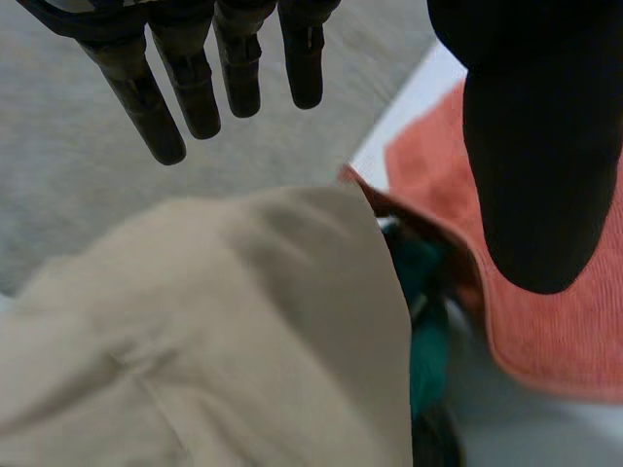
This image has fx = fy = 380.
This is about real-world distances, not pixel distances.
measured distance pixel (24, 281) to pixel (32, 85):
25.0 centimetres.
nearer to lens (pixel (24, 281) / pixel (476, 377)):
Pixel (476, 377).
distance from camera to pixel (32, 85):
46.8 centimetres.
distance from camera to pixel (205, 191):
55.9 centimetres.
